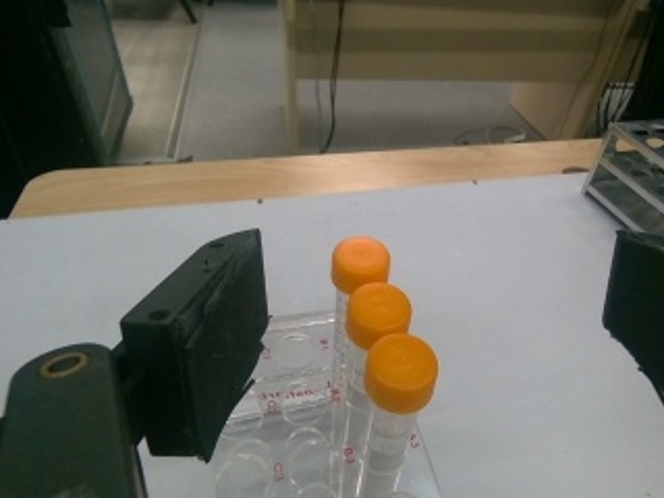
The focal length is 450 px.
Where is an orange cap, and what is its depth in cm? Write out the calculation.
Pixel: (362, 254)
Edge pixels: (333, 265), (389, 265)
Apparent size = 389 − 333 = 56 px
Real size ≈ 2.0 cm
Distance from the camera = focal length × real size ÷ apparent size = 450 × 2.0 ÷ 56 = 16.1 cm
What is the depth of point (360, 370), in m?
0.158
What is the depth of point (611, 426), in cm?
25.3
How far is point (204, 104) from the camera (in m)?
2.039
